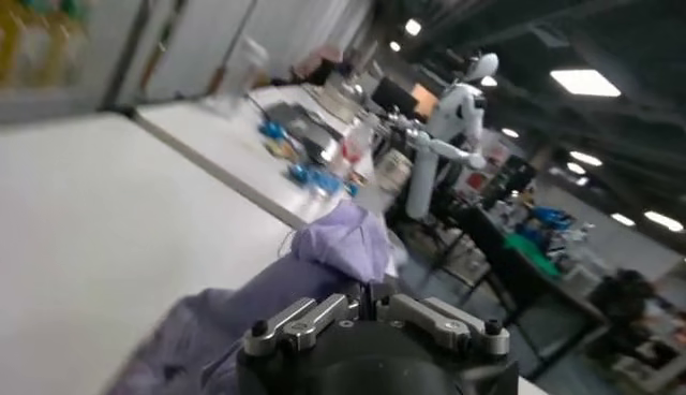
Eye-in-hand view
Where along the depth axis is the spot at pixel column 552, row 97, counting from the camera?
22 ft

Identify whichever of the spot at pixel column 628, row 372 and the spot at pixel column 70, row 298 lies farther from the camera.
the spot at pixel column 628, row 372

Can you tell how far the spot at pixel column 464, row 135 is from the camera?
7 ft

From this vantage point, how far off is the spot at pixel column 639, row 320?
12 ft

